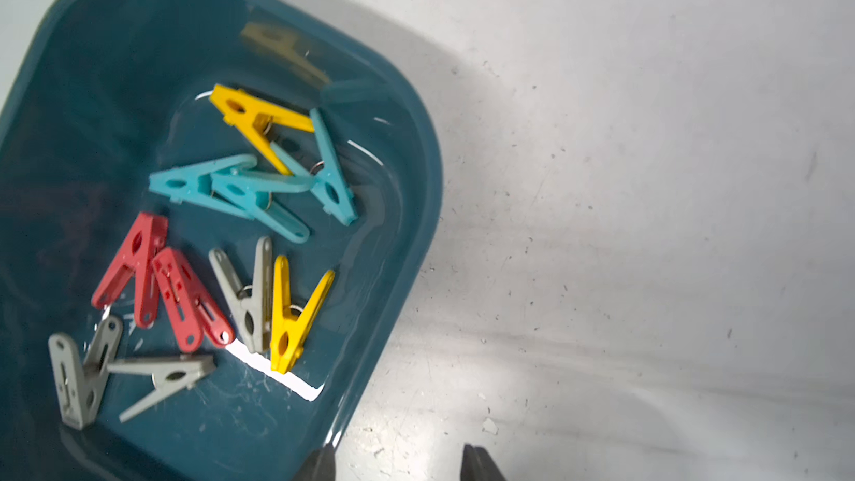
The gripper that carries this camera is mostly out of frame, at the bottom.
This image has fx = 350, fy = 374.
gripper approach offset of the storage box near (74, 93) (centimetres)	9.5
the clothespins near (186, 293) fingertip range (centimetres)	14.5
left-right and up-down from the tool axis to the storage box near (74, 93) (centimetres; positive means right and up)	(-13.7, 8.4)
